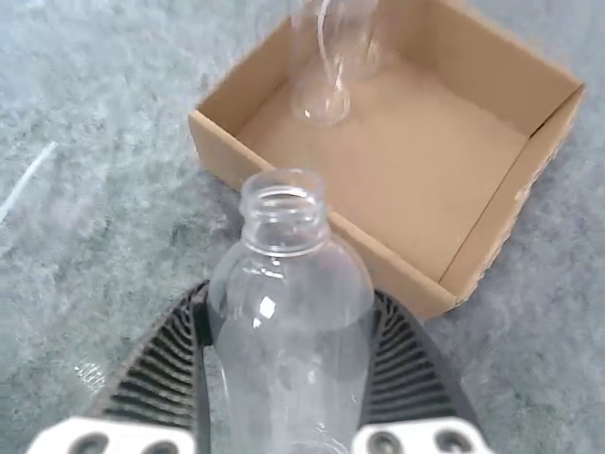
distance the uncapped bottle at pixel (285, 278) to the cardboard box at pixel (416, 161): 0.191 m.
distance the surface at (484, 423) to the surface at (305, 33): 0.244 m.
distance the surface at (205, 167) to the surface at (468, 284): 0.163 m.
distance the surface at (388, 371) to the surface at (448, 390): 0.014 m.
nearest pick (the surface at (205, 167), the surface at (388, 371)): The surface at (388, 371).
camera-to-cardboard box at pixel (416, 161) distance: 0.277 m.
